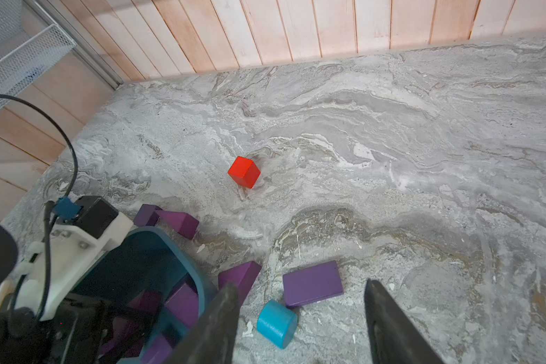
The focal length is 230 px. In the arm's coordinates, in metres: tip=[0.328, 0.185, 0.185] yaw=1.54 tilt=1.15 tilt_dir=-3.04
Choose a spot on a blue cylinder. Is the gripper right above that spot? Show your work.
Blue cylinder: at (276, 322)
Where the gripper would land: (353, 332)
Error right in the picture ≈ -0.068 m
Error up in the picture ≈ 0.007 m
Picture right, in the arm's axes = (cos(yaw), sin(yaw)) = (cos(1.54), sin(1.54)) = (0.031, 1.000)
Picture up, in the arm's axes = (-sin(yaw), cos(yaw)) = (-1.000, 0.031)
Move = error right · picture right + error up · picture up = -0.068 · (0.031, 1.000) + 0.007 · (-1.000, 0.031) = (-0.009, -0.068) m
Goal = tip + move = (0.328, 0.185) + (-0.009, -0.068) = (0.319, 0.117) m
Distance to move = √((-0.009)² + (-0.068)²) = 0.069 m
Lined up (within 0.02 m)? 0.069 ≥ 0.02, so no
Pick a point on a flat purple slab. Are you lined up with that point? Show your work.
Flat purple slab: at (320, 280)
Where the gripper would land: (353, 332)
Error right in the picture ≈ -0.028 m
Error up in the picture ≈ 0.041 m
Picture right, in the arm's axes = (cos(yaw), sin(yaw)) = (cos(1.54), sin(1.54)) = (0.031, 1.000)
Picture up, in the arm's axes = (-sin(yaw), cos(yaw)) = (-1.000, 0.031)
Move = error right · picture right + error up · picture up = -0.028 · (0.031, 1.000) + 0.041 · (-1.000, 0.031) = (-0.042, -0.027) m
Goal = tip + move = (0.328, 0.185) + (-0.042, -0.027) = (0.286, 0.158) m
Distance to move = √((-0.042)² + (-0.027)²) = 0.050 m
Lined up (within 0.02 m)? 0.050 ≥ 0.02, so no
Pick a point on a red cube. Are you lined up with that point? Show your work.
Red cube: at (244, 171)
Where the gripper would land: (353, 332)
Error right in the picture ≈ -0.128 m
Error up in the picture ≈ 0.176 m
Picture right, in the arm's axes = (cos(yaw), sin(yaw)) = (cos(1.54), sin(1.54)) = (0.031, 1.000)
Picture up, in the arm's axes = (-sin(yaw), cos(yaw)) = (-1.000, 0.031)
Move = error right · picture right + error up · picture up = -0.128 · (0.031, 1.000) + 0.176 · (-1.000, 0.031) = (-0.180, -0.123) m
Goal = tip + move = (0.328, 0.185) + (-0.180, -0.123) = (0.148, 0.062) m
Distance to move = √((-0.180)² + (-0.123)²) = 0.218 m
Lined up (within 0.02 m)? 0.218 ≥ 0.02, so no
